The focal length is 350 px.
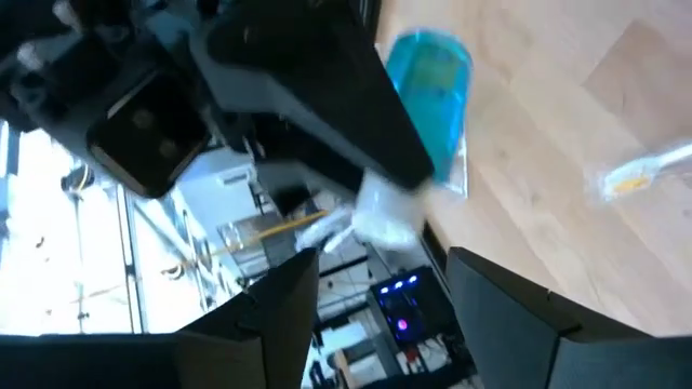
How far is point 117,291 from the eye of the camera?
135.97 inches

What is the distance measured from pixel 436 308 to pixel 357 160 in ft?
8.33

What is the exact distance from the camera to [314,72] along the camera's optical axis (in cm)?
11.3

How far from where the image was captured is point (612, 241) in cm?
25.0

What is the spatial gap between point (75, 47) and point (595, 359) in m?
0.17

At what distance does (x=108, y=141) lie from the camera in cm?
12.7

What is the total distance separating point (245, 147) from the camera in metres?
0.17

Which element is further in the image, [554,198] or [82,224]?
[82,224]

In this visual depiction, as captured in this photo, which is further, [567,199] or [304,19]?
[567,199]

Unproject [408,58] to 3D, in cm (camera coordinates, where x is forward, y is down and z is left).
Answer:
(12.9, -5.1, -2.2)

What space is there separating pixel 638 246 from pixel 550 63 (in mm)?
141

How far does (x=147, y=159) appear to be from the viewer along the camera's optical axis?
14.2 centimetres

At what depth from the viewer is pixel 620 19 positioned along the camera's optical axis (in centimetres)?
20.4

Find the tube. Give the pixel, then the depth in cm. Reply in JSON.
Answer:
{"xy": [434, 92], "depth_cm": 12.4}

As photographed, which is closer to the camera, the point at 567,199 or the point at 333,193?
the point at 333,193

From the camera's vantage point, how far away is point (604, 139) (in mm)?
233

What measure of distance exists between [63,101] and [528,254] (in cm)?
35.9

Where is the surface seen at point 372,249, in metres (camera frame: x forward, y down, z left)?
(3.501, 0.510, -0.238)
